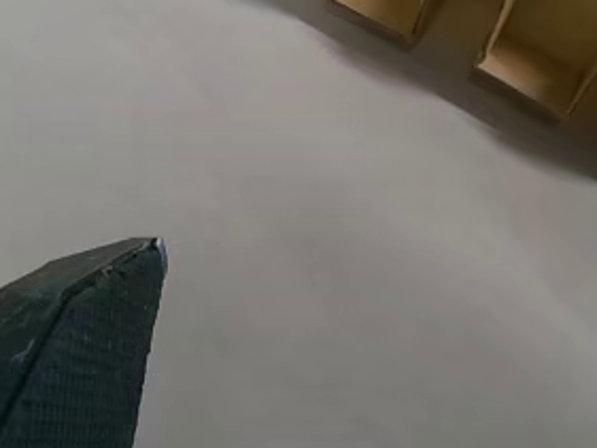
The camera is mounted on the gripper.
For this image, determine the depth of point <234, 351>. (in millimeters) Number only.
140
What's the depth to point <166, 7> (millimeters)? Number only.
201
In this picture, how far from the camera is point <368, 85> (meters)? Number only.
0.198
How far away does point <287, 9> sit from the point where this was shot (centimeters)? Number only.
21.2
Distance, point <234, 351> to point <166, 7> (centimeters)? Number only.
9.7
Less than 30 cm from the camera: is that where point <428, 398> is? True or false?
True.
